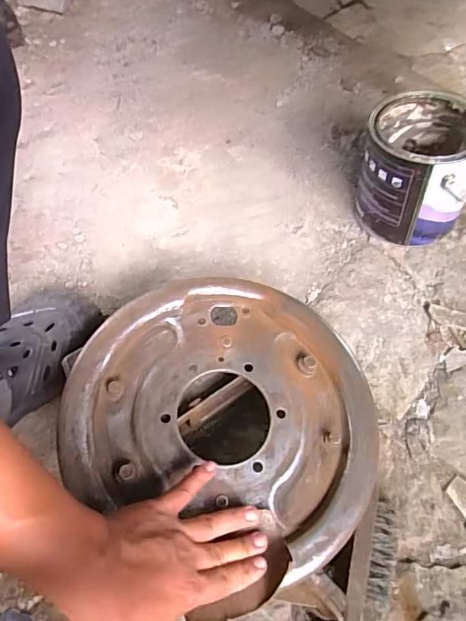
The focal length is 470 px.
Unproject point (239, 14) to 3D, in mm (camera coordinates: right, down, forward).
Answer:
(14, -576, 907)

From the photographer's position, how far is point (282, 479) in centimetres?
43.8

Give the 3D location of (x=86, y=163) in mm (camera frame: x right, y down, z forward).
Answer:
(-235, -236, 751)

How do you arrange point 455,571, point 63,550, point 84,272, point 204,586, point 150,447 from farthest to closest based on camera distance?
point 84,272 > point 455,571 > point 150,447 > point 204,586 > point 63,550

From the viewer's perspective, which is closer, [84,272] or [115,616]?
[115,616]

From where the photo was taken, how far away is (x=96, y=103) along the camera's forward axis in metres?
0.819

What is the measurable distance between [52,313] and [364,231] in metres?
0.439

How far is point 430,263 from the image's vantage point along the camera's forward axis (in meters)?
0.647

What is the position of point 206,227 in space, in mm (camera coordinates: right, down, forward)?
(-39, -126, 710)

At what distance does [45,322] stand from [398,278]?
0.453m

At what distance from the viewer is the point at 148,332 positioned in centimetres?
48.7

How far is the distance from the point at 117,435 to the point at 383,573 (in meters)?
0.291

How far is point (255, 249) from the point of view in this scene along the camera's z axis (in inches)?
26.96

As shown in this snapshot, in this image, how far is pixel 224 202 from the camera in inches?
28.72

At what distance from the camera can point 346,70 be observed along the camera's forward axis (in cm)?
86.7

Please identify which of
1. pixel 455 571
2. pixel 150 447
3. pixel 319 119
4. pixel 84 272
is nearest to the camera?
pixel 150 447

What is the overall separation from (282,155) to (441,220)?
279 millimetres

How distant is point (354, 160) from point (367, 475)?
0.501 m

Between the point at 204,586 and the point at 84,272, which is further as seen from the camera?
the point at 84,272

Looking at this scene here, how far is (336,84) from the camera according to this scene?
32.79 inches

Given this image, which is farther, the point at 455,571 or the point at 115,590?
the point at 455,571

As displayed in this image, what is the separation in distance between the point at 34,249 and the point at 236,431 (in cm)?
38.5

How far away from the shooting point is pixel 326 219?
0.701 metres
